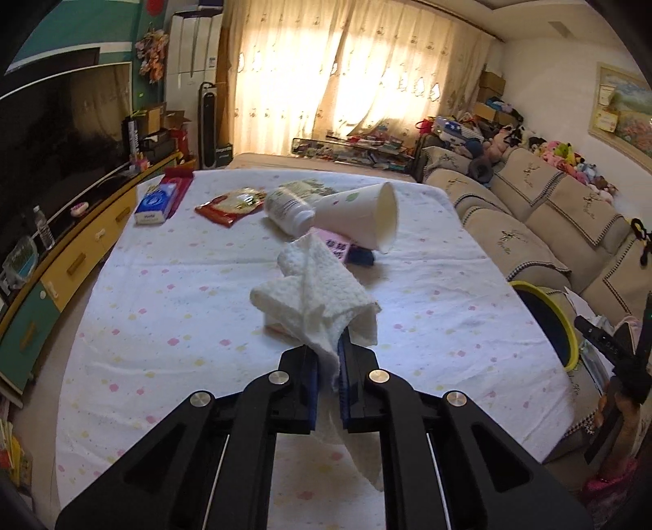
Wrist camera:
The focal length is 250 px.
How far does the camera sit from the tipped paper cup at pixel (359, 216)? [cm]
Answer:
~25.4 cm.
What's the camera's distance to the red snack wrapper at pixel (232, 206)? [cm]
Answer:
~34.0 cm.
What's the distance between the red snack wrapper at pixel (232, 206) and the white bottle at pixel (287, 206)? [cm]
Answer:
~9.2 cm.
